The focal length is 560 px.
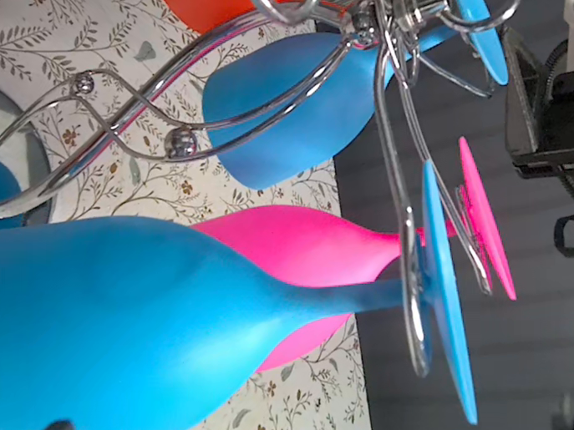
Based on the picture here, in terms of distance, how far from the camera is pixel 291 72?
31.4cm

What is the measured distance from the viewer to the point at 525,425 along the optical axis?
78.2 centimetres

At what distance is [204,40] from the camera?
0.29 meters

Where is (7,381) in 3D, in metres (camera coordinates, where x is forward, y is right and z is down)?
(0.175, -0.079, 0.043)

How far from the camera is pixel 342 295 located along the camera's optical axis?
0.617 feet

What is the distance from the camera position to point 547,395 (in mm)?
767

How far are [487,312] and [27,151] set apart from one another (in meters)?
0.64

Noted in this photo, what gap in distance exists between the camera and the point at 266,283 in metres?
0.19

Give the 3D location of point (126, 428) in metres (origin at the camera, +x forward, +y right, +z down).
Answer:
(0.182, -0.047, 0.058)

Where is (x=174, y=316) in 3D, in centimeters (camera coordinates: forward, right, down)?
(17.7, -3.3, 2.7)

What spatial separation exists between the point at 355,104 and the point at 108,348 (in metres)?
0.20

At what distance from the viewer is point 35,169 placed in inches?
16.23

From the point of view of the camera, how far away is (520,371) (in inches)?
30.96

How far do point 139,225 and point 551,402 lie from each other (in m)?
0.73

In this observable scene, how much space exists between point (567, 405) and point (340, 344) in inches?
11.95

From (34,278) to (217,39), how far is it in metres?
0.16

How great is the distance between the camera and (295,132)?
32.7 cm
